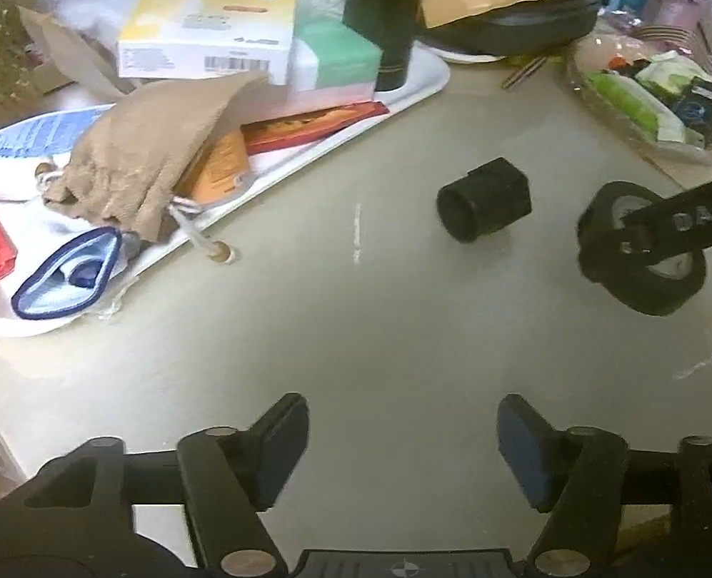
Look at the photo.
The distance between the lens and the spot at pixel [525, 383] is 0.267 meters.
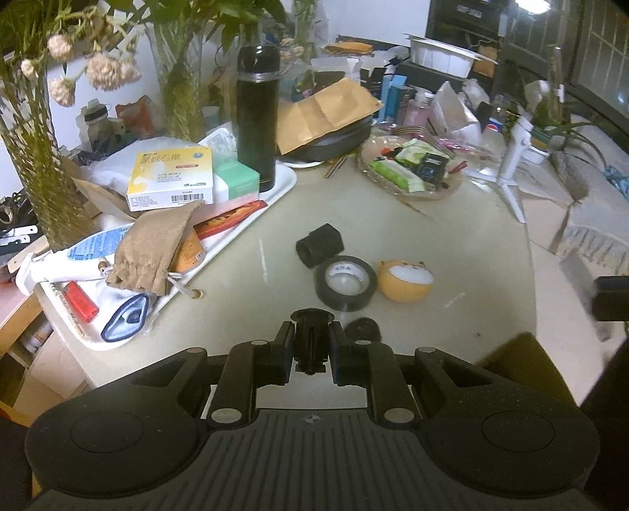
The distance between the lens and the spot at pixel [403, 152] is 0.570 meters.
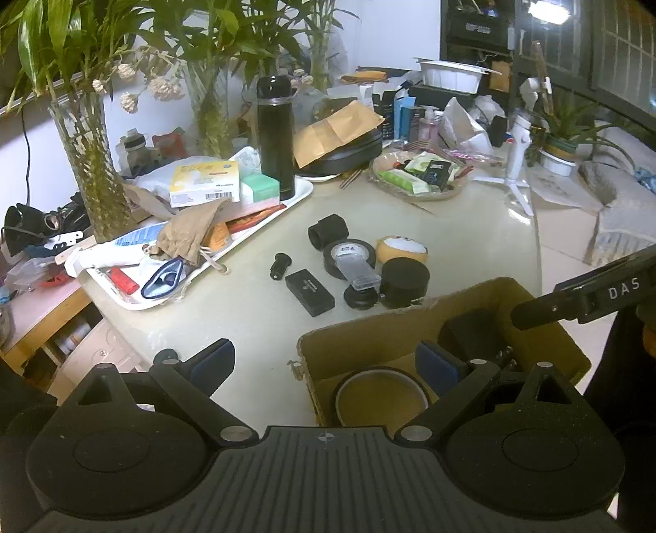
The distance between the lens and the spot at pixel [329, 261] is 0.402 meters.
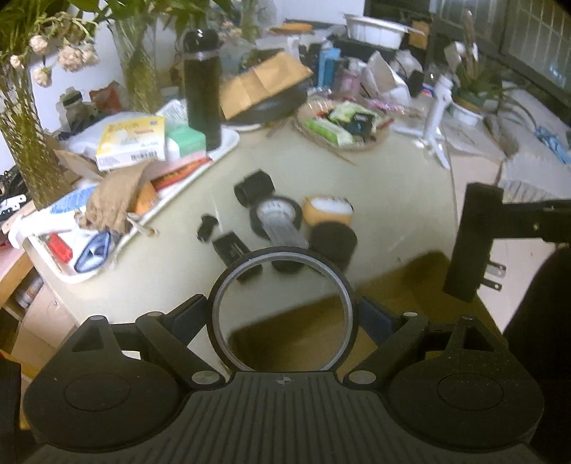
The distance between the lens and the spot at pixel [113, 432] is 0.035 meters.
